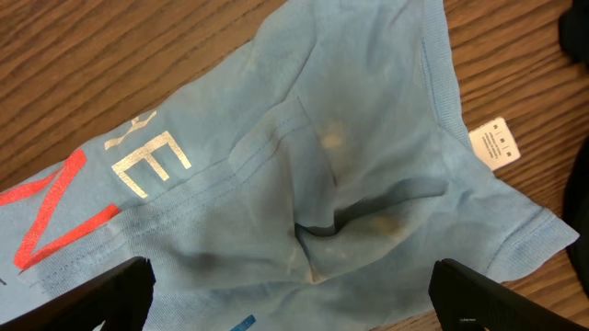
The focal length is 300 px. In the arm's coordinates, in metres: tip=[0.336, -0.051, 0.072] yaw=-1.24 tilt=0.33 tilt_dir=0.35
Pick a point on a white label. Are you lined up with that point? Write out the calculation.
White label: at (494, 143)
Going straight down, the gripper lands at: (292, 219)
Gap right in the image ~ 0.115 m
Gap up in the image ~ 0.040 m
Image right, in the arm's axes = (cos(yaw), sin(yaw)) = (cos(-1.24), sin(-1.24)) = (0.325, -0.946)
Image up, in the arm's axes = (-sin(yaw), cos(yaw)) = (0.946, 0.325)
Move = gap right * image right + gap up * image up = 0.115 * (0.325, -0.946) + 0.040 * (0.946, 0.325) = (0.075, -0.096) m
Target = tip + move = (0.336, -0.051) + (0.075, -0.096) = (0.411, -0.147) m
Distance to move = sqrt(0.075**2 + (-0.096)**2) = 0.122 m
Lined up (within 0.02 m)? 0.122 >= 0.02, so no
